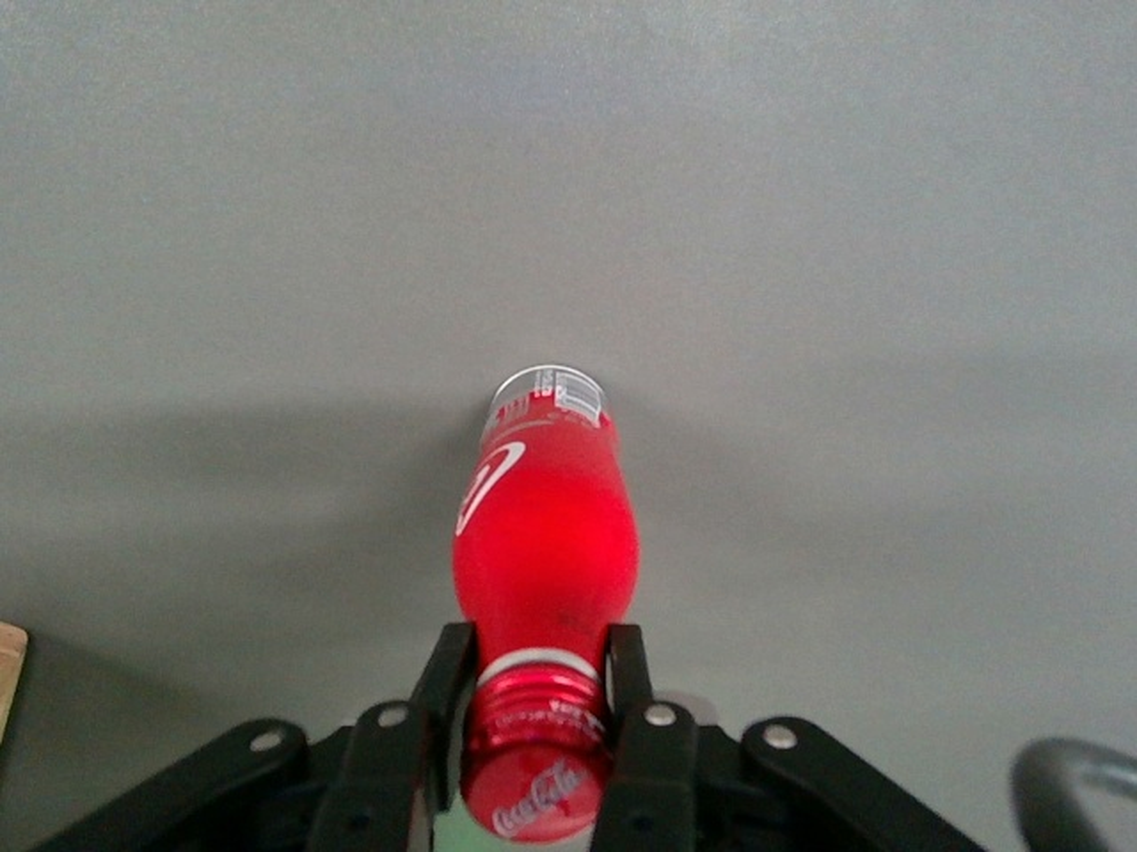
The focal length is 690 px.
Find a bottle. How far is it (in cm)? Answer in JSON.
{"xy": [546, 545], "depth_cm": 16.5}
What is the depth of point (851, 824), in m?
0.083
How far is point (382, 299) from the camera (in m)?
0.261
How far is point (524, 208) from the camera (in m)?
0.256
